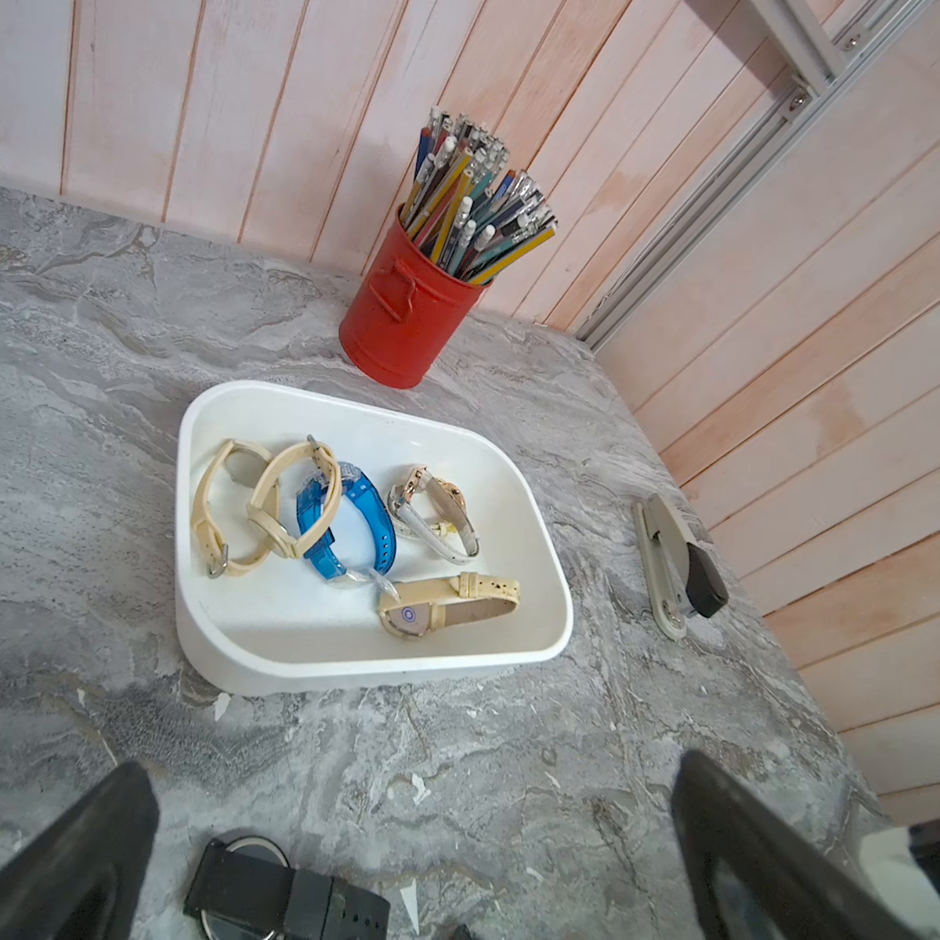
I want a half-size crop that excludes the part of the shallow white tub @ (277, 631). Which half do I discard, left or right?
A: left
B: right
=> A
Which image half, right or left, should the arm drop a lid in so it shares a side with the part of the shallow white tub @ (277, 631)?
A: right
B: left
=> B
